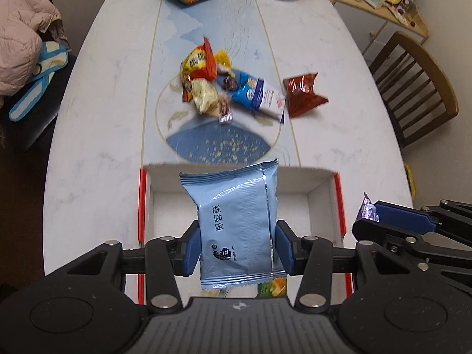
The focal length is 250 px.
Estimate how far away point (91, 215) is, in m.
0.366
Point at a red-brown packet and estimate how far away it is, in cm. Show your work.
Position in the image: (302, 94)
Endpoints: (297, 75), (309, 111)
Size in pixels = √((309 − 297)² + (111 − 75)²) = 38 px
True size ≈ 7.9 cm
Distance from the camera = focal length × true size / size in pixels = 250 × 7.9 / 38 = 52.0 cm
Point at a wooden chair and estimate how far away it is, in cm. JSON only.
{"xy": [417, 86], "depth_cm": 91.8}
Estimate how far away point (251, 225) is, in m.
0.148
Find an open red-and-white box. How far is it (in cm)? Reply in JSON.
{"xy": [319, 182], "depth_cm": 40.4}
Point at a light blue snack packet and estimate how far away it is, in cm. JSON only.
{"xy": [238, 221], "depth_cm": 14.7}
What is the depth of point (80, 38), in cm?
109.7
